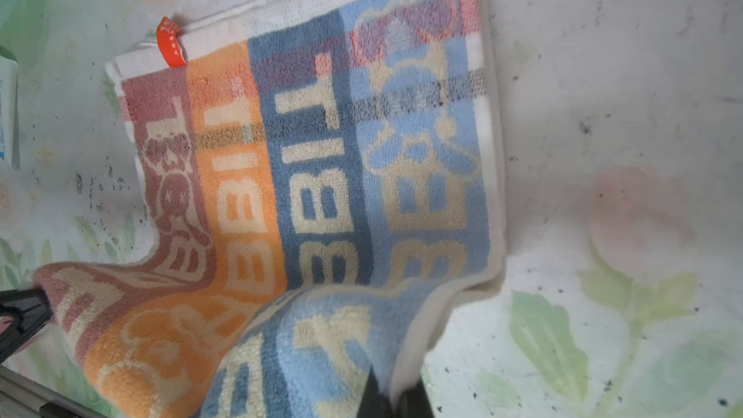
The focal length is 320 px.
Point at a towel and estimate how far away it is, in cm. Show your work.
Pixel: (316, 140)
Edge pixels: (54, 314), (497, 132)
Size in the image = √((497 - 54)² + (314 - 132)²) = 479 px
True size ≈ 24.1 cm
Depth = focal length · true size / size in the image = 320 · 24.1 / 479 = 16.1 cm
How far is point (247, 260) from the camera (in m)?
0.206
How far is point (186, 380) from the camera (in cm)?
13.9
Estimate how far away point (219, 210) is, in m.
0.209
